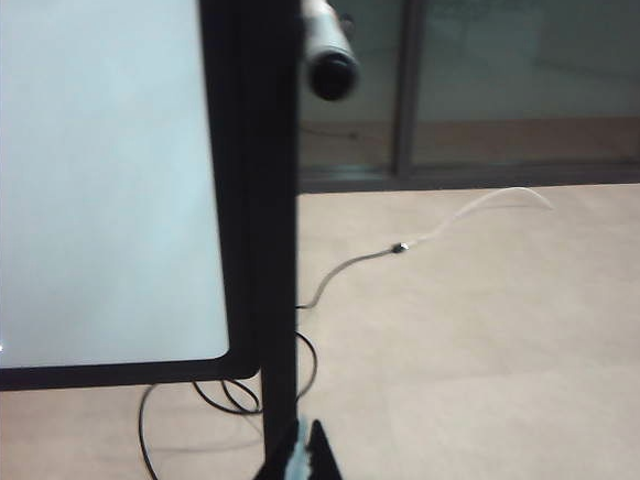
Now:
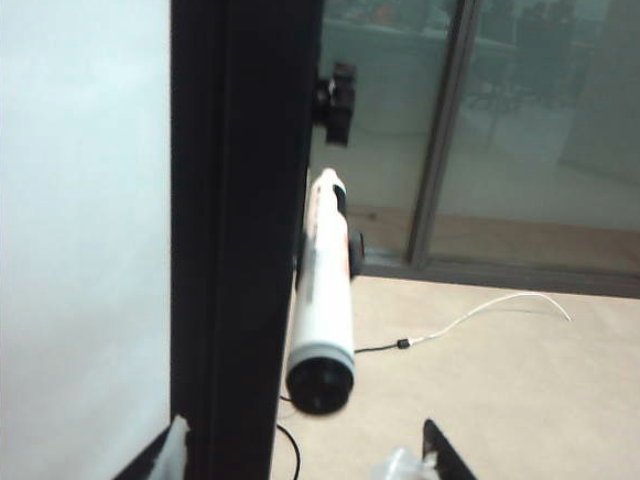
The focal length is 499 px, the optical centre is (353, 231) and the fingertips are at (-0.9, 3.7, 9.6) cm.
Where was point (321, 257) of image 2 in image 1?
[318, 19]
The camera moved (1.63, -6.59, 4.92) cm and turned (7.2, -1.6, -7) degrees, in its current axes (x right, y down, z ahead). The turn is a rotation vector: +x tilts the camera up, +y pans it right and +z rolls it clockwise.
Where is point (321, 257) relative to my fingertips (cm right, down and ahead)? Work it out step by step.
Match in image 1: (318, 19)
Lens distortion: small
Corrected for the turn = (318, 19) rotated by (-7.2, 1.6, 7) degrees = (354, 88)
Shift in y = 88 − 257 = -169 px
Pixels from centre = 88 − 231 = -143 px
Depth = (focal length × move down − pixels from centre × move ahead) / shift = (499 × (-6.59) − (-143) × 4.92) / (-169) = (-3288.41 − (-703.56)) / (-169) = -2584.85 / (-169) = 15.3 cm
Right of the camera = (x − centre x) × depth / focal length = (321 − 353) × 15.3 / 499 = -1.0 cm
Down from the camera = (y − centre y) × depth / focal length = (257 − 231) × 15.3 / 499 = 0.8 cm
From the fingertips = (right, down, depth) − fingertips = (-1.0, 0.8, 15.3) − (-0.9, 3.7, 9.6) = (-0.1, -2.9, 5.7) cm
Would closing now pinch that exact spot? no
